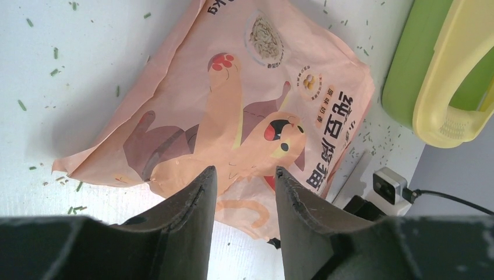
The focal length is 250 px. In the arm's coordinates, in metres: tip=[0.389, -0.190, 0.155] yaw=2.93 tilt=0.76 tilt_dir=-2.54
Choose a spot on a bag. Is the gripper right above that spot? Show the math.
Bag: pixel (246, 102)
Going straight down, the gripper lands at: (193, 133)
Error right in the picture ≈ 0.052 m
Error up in the picture ≈ 0.021 m
Picture right, in the arm's axes = (cos(yaw), sin(yaw)) = (cos(2.93), sin(2.93)) = (-0.978, 0.210)
Picture up, in the arm's axes = (-sin(yaw), cos(yaw)) = (-0.210, -0.978)
Move = error right × picture right + error up × picture up = 0.052 × (-0.978, 0.210) + 0.021 × (-0.210, -0.978) = (-0.055, -0.010) m
Goal = tip + move = (0.389, -0.190) + (-0.055, -0.010) = (0.334, -0.200) m
Distance to move = √((-0.055)² + (-0.010)²) = 0.056 m
Lined up (within 0.02 m)? 0.056 ≥ 0.02, so no
